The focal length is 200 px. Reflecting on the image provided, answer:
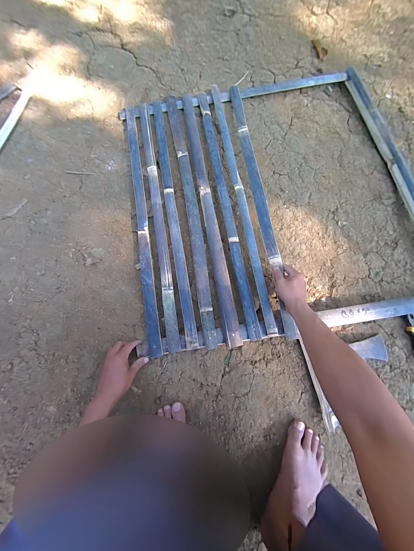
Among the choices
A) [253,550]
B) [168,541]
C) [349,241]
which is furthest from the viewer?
[349,241]

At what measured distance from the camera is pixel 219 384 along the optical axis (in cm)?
53.0

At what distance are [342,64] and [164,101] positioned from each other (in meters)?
0.76

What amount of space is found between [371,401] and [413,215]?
0.66 meters

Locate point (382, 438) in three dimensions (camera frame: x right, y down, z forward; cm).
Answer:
(21.1, 19.6, 24.2)

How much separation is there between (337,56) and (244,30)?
1.356 feet

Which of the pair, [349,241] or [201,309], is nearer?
[201,309]

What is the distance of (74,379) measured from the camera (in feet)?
1.77

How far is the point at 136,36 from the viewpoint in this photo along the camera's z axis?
856 mm

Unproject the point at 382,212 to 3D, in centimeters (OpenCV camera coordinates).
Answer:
(56.3, -20.1, 64.5)

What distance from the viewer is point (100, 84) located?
803 mm

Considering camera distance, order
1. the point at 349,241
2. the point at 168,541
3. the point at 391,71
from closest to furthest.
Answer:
the point at 168,541 → the point at 349,241 → the point at 391,71

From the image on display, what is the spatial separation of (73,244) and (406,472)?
832 mm

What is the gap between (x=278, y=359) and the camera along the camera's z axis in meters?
0.54

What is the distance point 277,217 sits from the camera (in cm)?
65.7

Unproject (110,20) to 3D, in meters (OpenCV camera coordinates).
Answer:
(-0.429, -1.136, 0.894)

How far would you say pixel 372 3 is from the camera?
0.90m

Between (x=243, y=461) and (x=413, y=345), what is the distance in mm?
533

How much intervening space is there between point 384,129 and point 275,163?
37.8 centimetres

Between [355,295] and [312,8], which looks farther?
[312,8]

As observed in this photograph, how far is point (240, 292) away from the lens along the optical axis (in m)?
0.56

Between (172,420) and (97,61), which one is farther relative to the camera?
(97,61)

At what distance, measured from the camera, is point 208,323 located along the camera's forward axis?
0.54 metres
